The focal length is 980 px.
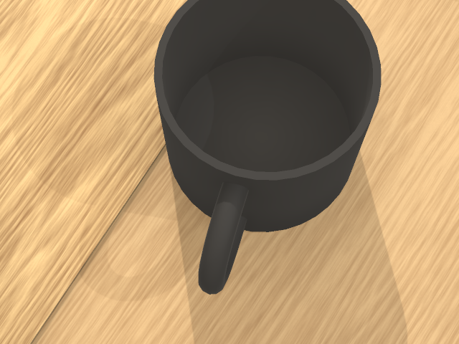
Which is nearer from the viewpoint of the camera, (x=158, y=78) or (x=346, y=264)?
(x=158, y=78)

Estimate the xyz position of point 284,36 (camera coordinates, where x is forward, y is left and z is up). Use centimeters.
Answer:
(41.3, -2.3, 5.7)

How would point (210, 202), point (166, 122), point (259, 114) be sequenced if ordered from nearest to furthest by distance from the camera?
point (166, 122), point (210, 202), point (259, 114)

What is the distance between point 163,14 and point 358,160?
0.363 ft

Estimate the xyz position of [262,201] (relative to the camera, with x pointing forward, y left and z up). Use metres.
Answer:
(0.369, -0.013, -0.011)

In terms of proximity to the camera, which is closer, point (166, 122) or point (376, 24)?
point (166, 122)

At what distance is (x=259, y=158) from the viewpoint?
420mm

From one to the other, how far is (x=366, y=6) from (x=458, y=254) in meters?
0.121

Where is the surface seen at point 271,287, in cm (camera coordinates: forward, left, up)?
(41.0, -1.8, -4.8)

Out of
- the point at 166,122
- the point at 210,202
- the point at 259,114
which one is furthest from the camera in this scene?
the point at 259,114

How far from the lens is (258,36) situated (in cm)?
41.6

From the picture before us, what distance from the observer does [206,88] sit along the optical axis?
0.430m

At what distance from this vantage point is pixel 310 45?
1.346 feet

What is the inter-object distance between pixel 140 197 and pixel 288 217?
6.8cm

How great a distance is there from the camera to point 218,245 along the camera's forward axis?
0.347 metres

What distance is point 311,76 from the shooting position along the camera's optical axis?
0.431 m

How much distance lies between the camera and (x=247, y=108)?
0.427 m

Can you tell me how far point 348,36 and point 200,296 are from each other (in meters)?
0.124

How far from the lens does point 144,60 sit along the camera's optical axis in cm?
43.8

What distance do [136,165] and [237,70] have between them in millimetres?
61

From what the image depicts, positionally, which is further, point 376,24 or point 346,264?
point 376,24

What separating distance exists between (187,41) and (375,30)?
10.3 centimetres

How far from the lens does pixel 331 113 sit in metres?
0.426
